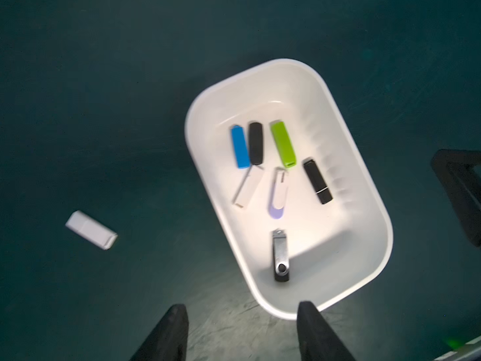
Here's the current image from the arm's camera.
Suppose you drive the end effector forward by 20 in. Would you still come up short of the blue drive seen at [241, 153]?
Options: No | Yes
No

how far do I still have to push forward to be even with the white flash drive seen at [254, 174]
Options: 13 in | 23 in | 8 in
8 in

